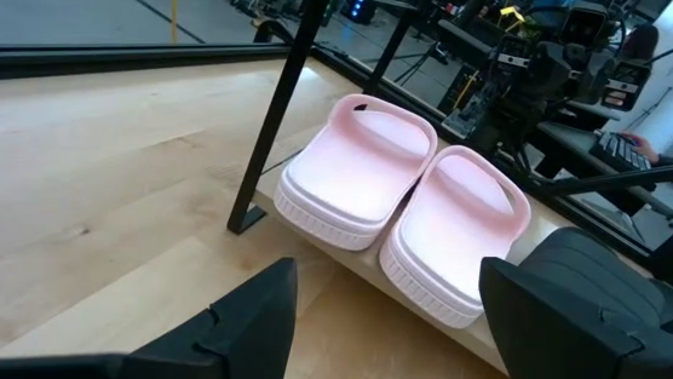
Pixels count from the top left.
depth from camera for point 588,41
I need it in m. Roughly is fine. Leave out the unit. 0.49
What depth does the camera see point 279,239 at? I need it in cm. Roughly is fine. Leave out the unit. 31
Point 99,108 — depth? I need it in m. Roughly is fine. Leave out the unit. 0.34
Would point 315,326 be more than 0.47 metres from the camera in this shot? nope
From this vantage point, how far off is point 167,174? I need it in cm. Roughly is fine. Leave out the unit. 31
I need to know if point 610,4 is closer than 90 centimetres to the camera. yep
